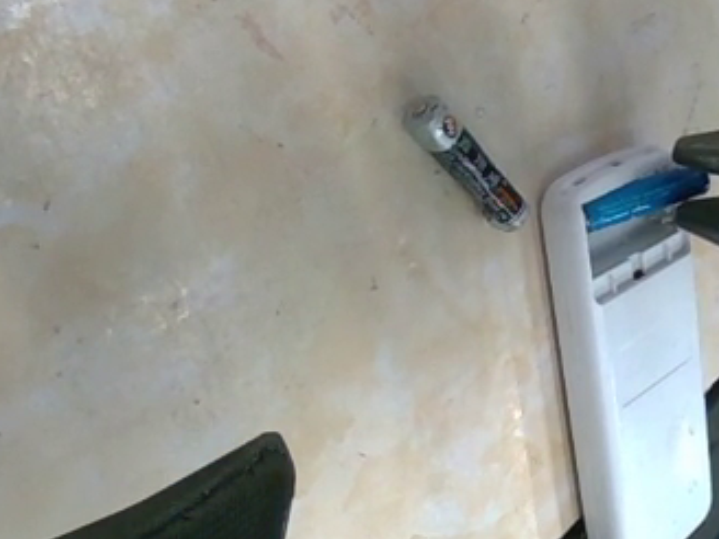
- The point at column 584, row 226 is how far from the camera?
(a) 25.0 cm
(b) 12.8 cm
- a
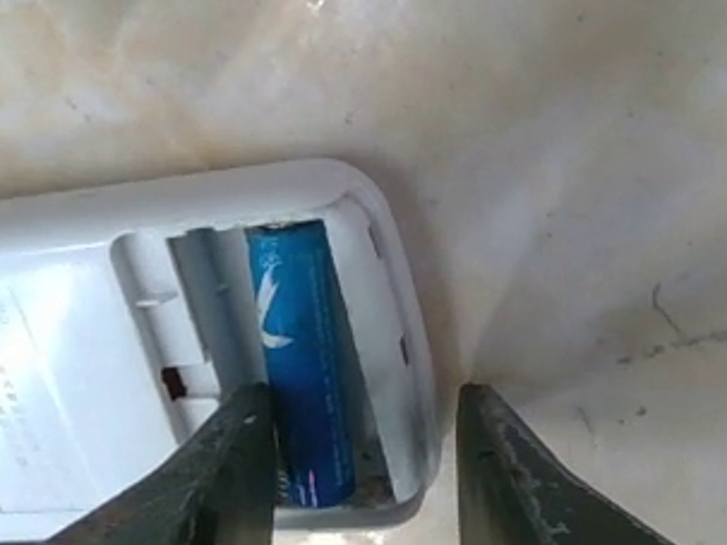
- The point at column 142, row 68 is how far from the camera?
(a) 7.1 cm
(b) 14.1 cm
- b
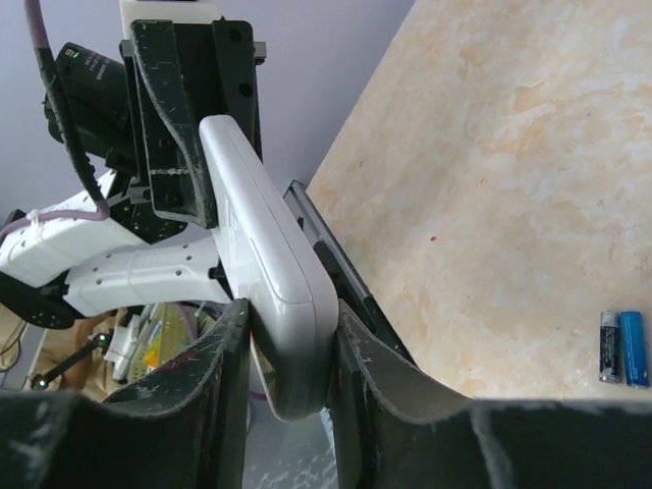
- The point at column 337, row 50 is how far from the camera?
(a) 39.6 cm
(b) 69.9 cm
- b
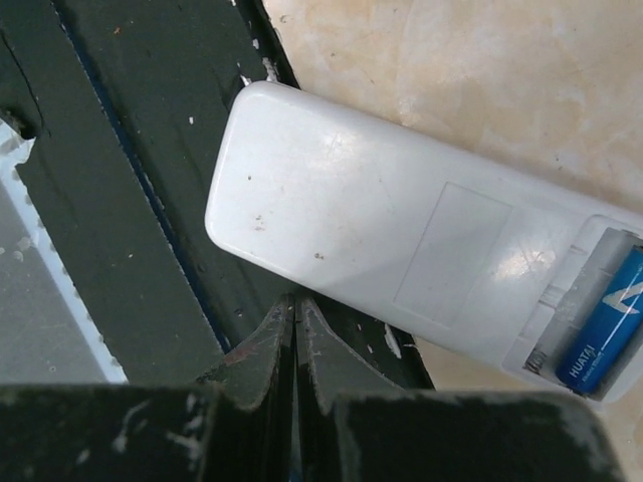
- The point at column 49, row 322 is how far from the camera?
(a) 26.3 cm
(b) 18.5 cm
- b
